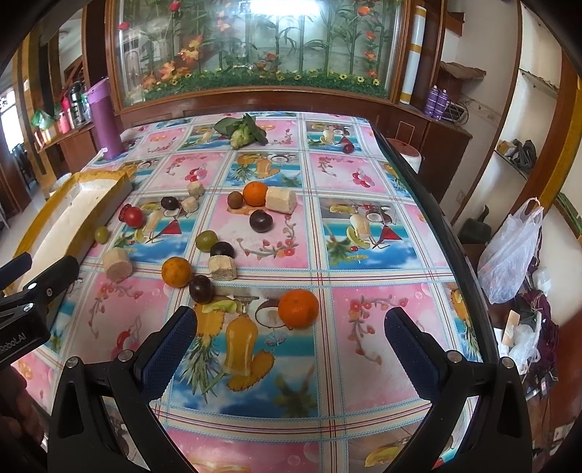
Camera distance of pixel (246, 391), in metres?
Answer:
approximately 0.15 metres
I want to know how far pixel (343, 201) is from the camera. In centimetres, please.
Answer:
approximately 32 centimetres
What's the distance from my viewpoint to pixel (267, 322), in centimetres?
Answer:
approximately 20 centimetres
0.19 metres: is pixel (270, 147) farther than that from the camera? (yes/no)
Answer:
yes
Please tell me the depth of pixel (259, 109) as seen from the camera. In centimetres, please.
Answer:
approximately 112 centimetres
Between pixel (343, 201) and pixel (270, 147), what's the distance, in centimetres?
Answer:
approximately 21 centimetres
